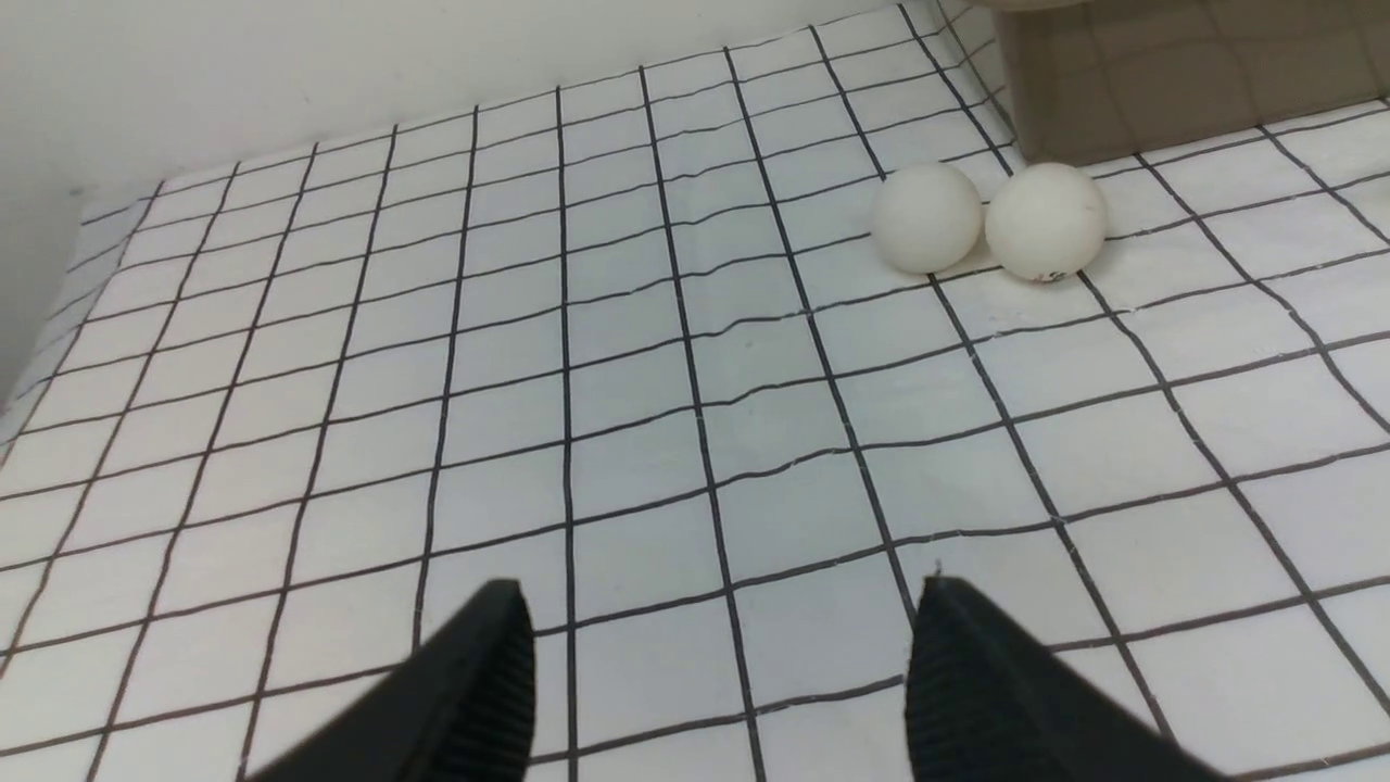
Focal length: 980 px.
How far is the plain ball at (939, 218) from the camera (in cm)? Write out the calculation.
Physical span ≈ 3.9 cm
Edges: (873, 218), (983, 218)
Apparent span = 983 − 873 = 110 px
Distance = focal length × physical span / apparent span = 980 × 3.9 / 110 = 34.7 cm
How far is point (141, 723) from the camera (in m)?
0.30
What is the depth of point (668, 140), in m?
0.49
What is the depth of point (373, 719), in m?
0.08
